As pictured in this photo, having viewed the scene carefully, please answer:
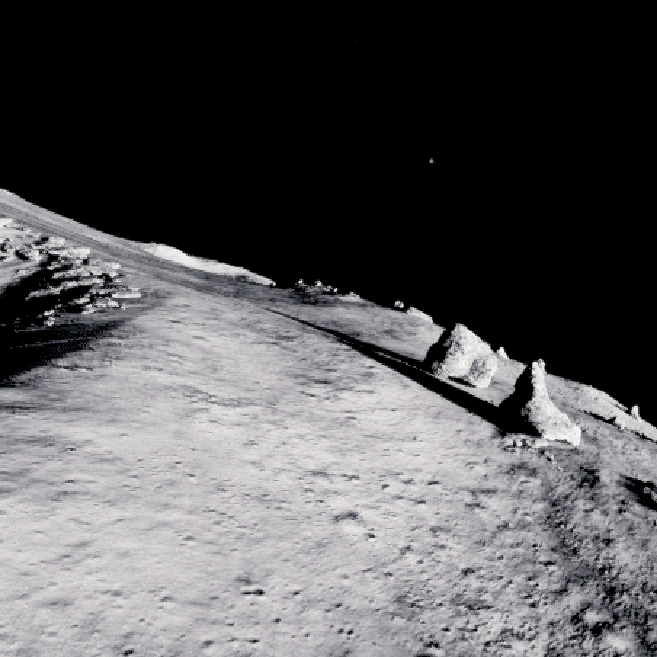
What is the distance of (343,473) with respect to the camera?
24.3 meters

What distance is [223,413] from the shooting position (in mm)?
24554

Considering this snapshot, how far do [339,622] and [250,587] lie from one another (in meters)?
3.09

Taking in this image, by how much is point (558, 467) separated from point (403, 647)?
999 inches

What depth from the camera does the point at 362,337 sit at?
69.1 meters

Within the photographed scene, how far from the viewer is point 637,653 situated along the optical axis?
18.3 metres

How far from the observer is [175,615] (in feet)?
38.6

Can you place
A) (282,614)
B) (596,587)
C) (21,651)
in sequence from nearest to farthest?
(21,651)
(282,614)
(596,587)

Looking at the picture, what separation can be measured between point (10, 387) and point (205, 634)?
1321 cm

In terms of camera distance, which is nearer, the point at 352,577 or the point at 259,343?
the point at 352,577

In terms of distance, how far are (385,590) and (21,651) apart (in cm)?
1192

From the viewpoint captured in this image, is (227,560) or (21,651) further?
(227,560)

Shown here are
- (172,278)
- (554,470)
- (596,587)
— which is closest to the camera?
(596,587)

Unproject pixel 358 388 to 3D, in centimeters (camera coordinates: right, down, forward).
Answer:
(244, 508, 3758)

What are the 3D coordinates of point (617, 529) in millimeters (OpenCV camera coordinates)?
(17975, 12648, 28238)

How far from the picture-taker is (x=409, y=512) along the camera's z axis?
76.1 ft

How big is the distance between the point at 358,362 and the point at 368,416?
12.8 metres

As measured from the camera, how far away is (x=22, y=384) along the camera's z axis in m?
19.3

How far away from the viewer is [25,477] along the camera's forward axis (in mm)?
13952

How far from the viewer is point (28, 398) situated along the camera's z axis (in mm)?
18398

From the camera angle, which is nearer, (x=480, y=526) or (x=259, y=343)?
(x=480, y=526)

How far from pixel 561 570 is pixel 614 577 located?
10.5 ft

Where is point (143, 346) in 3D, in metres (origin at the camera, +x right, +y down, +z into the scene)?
(-11.34, 1.25, 28.52)
